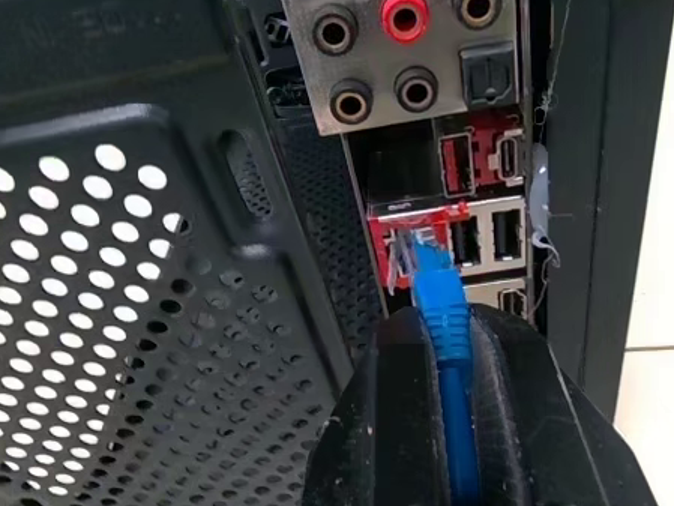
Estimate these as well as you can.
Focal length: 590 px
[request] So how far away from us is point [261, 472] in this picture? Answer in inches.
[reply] about 6.8 inches
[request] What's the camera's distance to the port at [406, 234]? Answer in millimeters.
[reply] about 121 millimeters
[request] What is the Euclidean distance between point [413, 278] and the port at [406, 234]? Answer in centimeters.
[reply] about 1.5 centimeters
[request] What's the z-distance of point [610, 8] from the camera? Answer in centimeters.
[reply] about 9.1 centimeters
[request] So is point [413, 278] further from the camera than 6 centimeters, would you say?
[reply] yes
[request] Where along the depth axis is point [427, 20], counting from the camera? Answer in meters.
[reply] about 0.093 meters
